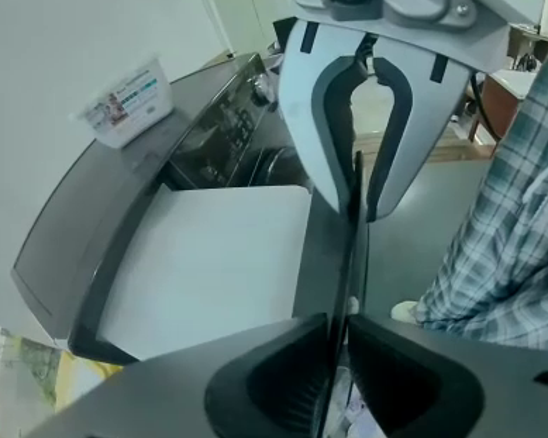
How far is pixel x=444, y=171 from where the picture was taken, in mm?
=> 1055 mm
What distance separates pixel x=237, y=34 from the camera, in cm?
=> 203.9 cm
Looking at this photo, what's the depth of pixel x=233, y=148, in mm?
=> 322 mm
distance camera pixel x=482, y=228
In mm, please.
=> 263 mm
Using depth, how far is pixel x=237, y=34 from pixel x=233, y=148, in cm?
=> 266.9 cm
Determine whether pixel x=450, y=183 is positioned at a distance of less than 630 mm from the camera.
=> No
